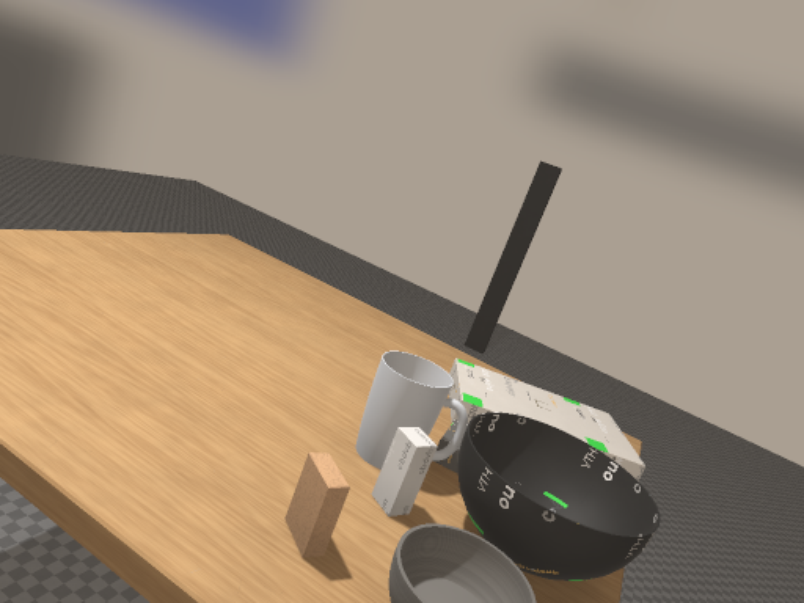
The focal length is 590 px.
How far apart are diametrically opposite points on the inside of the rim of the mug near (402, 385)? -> 7.5 cm
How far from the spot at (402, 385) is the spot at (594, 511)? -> 22.9 cm
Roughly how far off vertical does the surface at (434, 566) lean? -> 30°
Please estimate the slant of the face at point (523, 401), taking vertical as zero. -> 90°
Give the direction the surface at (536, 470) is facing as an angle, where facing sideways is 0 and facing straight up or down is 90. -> 29°
